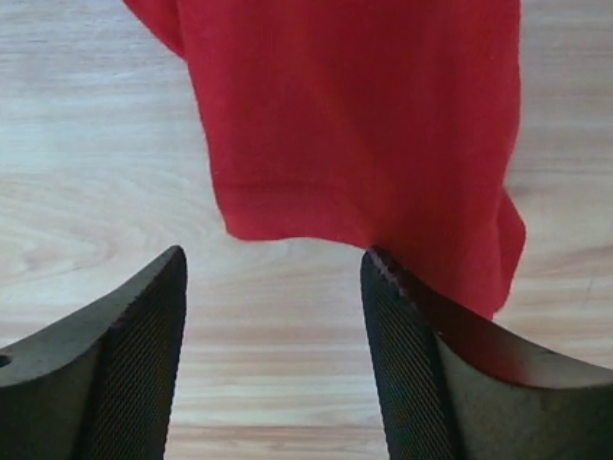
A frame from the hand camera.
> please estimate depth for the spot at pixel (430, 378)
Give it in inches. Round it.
Estimated at 3 in.
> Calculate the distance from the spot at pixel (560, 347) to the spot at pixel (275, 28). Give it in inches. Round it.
It comes to 6 in.
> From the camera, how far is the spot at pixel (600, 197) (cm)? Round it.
Around 17 cm.
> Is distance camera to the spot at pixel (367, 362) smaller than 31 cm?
Yes
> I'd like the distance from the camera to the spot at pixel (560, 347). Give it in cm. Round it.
It's roughly 21 cm from the lens.
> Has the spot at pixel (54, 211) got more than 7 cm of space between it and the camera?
Yes
